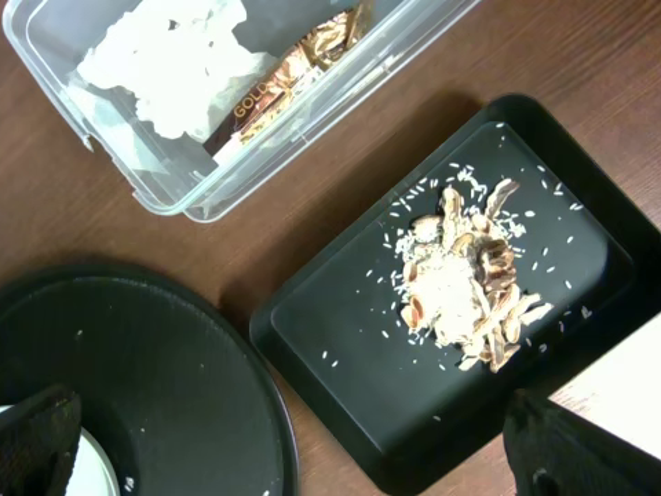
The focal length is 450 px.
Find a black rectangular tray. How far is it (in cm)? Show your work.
Pixel: (411, 412)
Endpoints: (328, 425), (607, 178)
Span in pixels = √((607 - 328)² + (425 - 178)²) = 373 px
Physical span ≈ 27.6 cm
Distance = focal length · physical span / span in pixels = 450 · 27.6 / 373 = 33.3 cm
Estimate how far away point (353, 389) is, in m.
0.375
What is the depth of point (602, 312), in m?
0.340
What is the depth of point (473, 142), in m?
0.352
